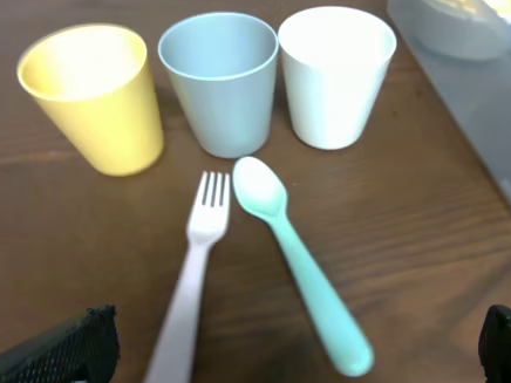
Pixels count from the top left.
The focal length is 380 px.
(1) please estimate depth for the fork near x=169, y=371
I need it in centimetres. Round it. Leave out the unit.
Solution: 20
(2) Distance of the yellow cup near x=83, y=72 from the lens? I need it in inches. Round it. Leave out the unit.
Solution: 10
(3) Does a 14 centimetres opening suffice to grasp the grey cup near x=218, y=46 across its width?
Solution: Yes.
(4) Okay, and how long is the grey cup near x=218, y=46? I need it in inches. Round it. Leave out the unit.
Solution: 4
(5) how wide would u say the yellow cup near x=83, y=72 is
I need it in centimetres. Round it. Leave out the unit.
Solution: 7
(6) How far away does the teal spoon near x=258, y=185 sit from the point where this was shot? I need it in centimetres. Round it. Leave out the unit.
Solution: 27
